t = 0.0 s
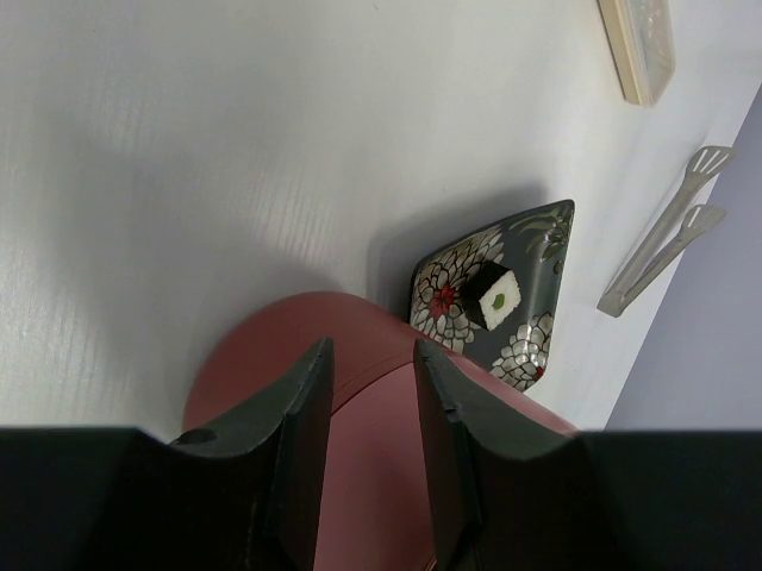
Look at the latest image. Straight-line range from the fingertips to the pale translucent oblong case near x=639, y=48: 380 millimeters.
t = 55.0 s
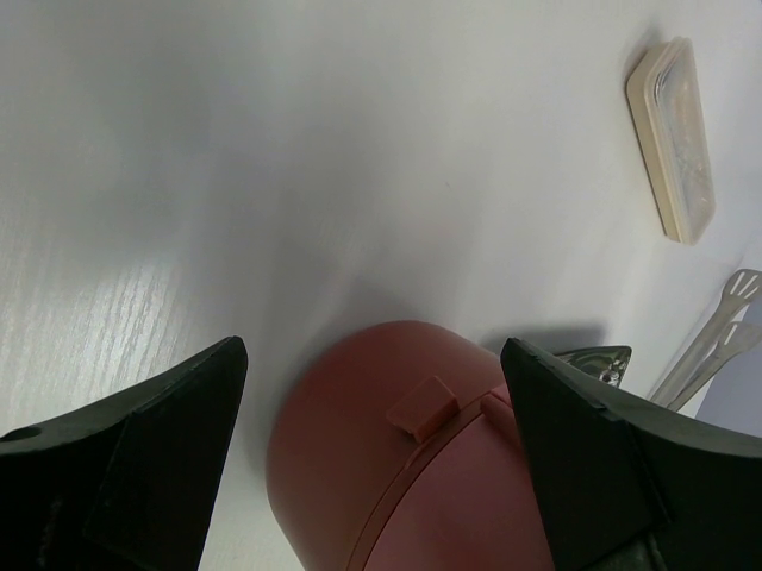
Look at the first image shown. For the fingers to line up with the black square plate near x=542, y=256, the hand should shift 139 millimeters to the right.
